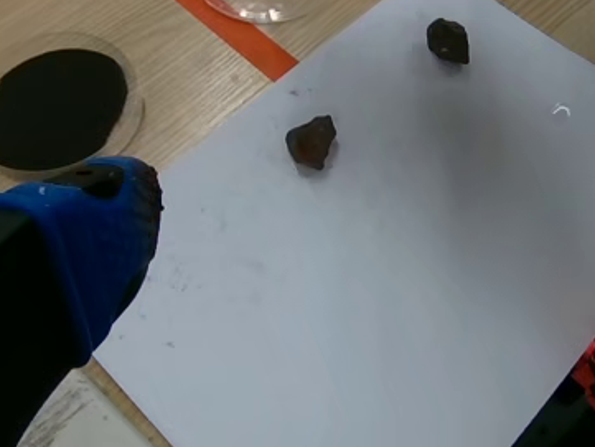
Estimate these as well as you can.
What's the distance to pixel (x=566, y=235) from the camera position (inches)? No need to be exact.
approximately 12 inches
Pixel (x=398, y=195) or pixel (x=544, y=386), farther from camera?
pixel (x=398, y=195)
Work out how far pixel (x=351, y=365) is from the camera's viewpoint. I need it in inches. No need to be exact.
approximately 12 inches
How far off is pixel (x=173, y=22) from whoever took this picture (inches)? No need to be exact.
approximately 15 inches
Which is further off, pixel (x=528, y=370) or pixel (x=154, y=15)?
pixel (x=154, y=15)
